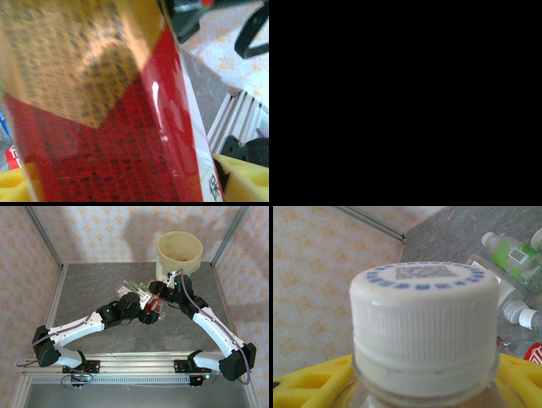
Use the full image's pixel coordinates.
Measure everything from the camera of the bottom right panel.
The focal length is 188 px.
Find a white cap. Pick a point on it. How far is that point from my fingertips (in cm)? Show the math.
Where the fingertips would meet: at (429, 361), depth ≈ 9.3 cm
White cap: at (424, 321), depth ≈ 5.0 cm
Ahead = object depth - fingertip depth = 5.0 - 9.3 = -4.3 cm
Right of the fingertips ≈ -0.1 cm
Down from the fingertips ≈ -2.7 cm
Total distance = sqrt(ahead^2 + right^2 + down^2) = sqrt((-4.3)^2 + (-0.1)^2 + (-2.7)^2) = 5.1 cm
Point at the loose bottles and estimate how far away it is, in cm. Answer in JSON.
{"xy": [523, 261], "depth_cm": 30.6}
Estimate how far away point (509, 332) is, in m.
0.351
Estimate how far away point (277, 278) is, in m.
0.599
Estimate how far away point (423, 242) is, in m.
0.684
